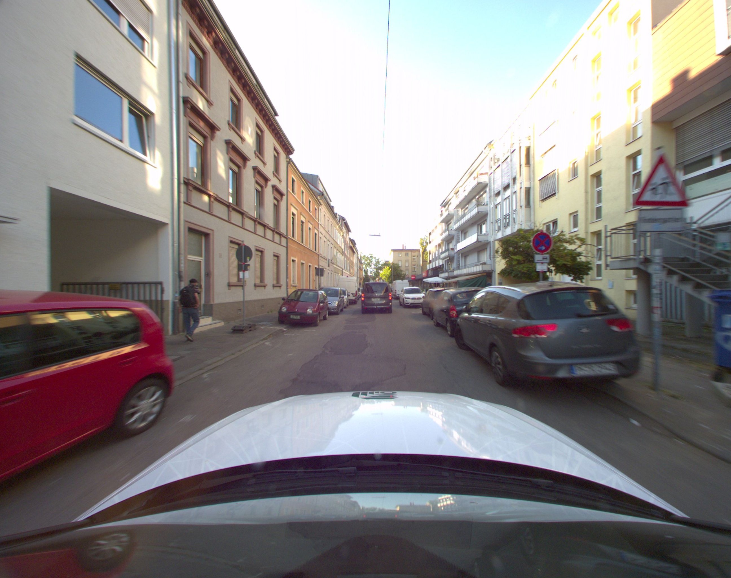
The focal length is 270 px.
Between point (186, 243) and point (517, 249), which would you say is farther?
point (517, 249)

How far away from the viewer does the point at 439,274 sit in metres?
42.1

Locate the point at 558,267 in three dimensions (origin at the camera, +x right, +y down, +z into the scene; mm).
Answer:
(8139, -825, 11869)

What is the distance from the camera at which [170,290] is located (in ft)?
26.7

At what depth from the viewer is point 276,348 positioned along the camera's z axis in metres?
7.27

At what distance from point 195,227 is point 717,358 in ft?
41.3

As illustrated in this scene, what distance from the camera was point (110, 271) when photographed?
8205 millimetres

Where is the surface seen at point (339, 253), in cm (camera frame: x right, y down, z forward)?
(-516, -556, 4494)

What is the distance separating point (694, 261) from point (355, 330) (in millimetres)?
9722

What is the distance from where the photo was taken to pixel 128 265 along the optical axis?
820 cm

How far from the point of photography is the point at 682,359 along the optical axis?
5.19m

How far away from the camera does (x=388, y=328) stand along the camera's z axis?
10.3 meters

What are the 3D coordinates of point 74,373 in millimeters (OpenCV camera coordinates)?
(-2518, 726, 2328)

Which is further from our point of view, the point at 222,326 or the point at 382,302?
the point at 382,302

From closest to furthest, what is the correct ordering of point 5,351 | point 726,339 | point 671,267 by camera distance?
point 5,351, point 726,339, point 671,267

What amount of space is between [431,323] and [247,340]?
287 inches

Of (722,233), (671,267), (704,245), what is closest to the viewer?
(722,233)

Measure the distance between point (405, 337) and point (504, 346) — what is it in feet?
14.9

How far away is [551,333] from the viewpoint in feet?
12.0

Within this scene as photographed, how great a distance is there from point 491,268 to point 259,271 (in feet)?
65.0

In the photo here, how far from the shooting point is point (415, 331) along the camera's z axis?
9601 millimetres

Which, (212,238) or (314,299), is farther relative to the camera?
(314,299)

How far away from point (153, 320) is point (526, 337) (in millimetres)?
4706
